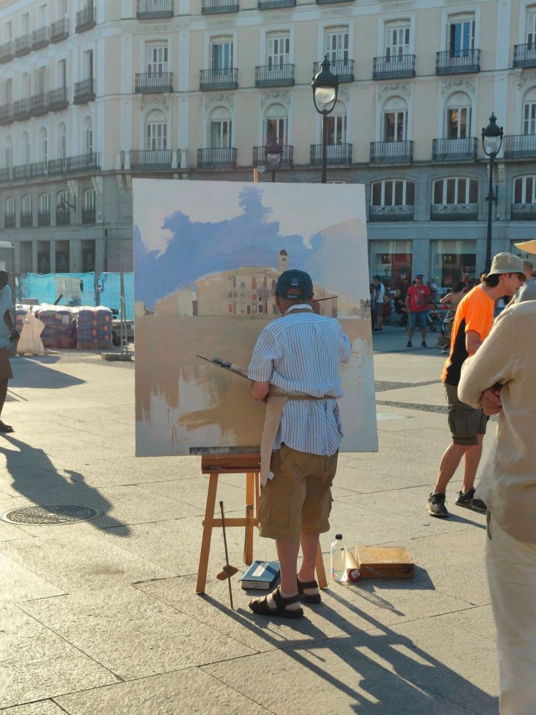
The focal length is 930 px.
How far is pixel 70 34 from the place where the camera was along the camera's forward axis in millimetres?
49000

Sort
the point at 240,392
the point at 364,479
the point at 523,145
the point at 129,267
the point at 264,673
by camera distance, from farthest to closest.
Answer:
the point at 129,267
the point at 523,145
the point at 364,479
the point at 240,392
the point at 264,673

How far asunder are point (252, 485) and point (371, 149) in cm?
3793

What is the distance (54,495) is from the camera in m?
7.15

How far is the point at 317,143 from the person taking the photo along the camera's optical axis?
42.6 metres

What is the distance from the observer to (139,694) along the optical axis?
3.72m

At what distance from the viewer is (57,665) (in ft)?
13.0

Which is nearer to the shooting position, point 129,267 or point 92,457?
point 92,457

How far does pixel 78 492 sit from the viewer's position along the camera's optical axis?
7.23 metres

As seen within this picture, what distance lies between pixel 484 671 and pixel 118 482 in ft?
13.8

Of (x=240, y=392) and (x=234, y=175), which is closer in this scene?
(x=240, y=392)

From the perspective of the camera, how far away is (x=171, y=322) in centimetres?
520

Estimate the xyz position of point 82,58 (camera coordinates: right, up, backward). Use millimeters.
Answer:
(-9623, 15539, -48062)

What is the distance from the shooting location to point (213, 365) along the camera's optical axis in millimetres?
5242

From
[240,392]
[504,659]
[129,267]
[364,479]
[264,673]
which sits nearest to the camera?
[504,659]

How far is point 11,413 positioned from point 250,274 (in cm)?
690

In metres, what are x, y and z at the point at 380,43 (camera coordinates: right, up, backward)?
(5.05, 14.01, -41.38)

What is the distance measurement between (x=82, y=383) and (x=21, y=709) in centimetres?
1155

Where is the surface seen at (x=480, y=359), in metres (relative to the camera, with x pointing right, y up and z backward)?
(0.71, -0.01, -3.07)

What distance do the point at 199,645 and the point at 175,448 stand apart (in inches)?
50.8

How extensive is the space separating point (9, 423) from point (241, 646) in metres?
6.94

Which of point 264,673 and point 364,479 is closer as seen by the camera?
point 264,673

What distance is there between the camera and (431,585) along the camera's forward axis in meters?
5.16
